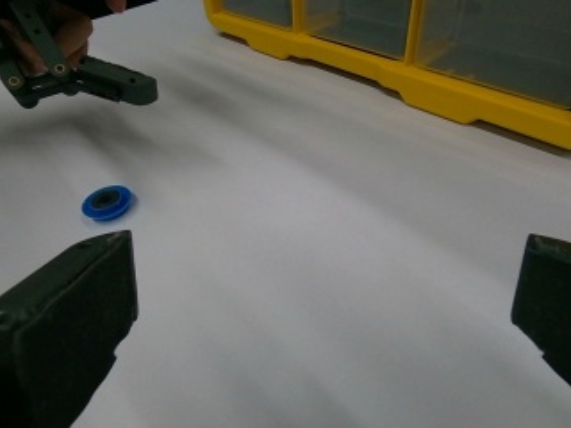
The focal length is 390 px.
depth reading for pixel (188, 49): 426 mm
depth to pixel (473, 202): 219 mm
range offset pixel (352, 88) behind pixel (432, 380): 178 mm
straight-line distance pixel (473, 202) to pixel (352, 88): 157 mm
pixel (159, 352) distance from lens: 169 mm
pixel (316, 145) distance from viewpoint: 272 mm
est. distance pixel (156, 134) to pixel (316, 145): 127 mm
